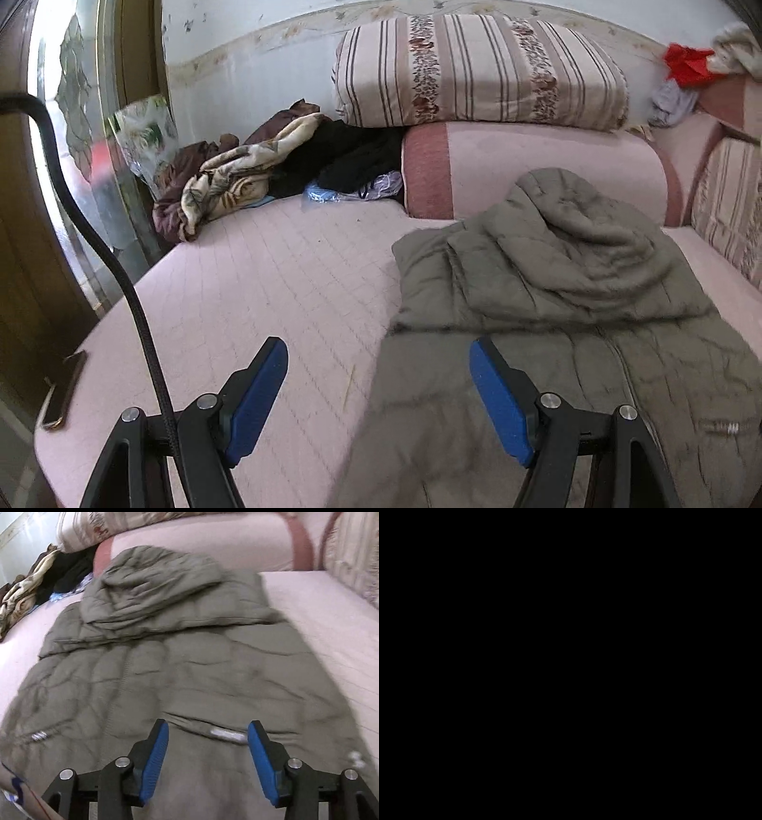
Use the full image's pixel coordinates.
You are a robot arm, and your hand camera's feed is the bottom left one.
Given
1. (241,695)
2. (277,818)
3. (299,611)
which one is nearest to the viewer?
(277,818)

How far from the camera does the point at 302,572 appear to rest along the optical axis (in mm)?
557

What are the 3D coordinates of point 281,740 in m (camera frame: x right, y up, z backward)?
(0.084, -0.069, -0.160)

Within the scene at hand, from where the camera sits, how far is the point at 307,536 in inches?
20.79

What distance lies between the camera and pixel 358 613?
344mm

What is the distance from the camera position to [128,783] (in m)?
0.065

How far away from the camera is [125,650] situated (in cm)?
31.2

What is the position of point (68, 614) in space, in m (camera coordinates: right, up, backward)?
(-0.254, 0.108, -0.351)

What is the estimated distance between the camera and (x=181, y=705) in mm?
211

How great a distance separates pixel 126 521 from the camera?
0.544 meters

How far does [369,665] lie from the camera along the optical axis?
0.755ft

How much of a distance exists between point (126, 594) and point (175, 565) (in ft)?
0.367

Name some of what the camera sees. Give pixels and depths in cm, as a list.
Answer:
- jacket [179, 660]: 27.3 cm

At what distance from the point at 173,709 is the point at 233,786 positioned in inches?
3.99

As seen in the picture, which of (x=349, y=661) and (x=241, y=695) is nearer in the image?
(x=241, y=695)

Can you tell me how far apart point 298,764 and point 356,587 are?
0.652 meters

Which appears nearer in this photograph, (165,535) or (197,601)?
(197,601)

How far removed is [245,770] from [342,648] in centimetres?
28.1
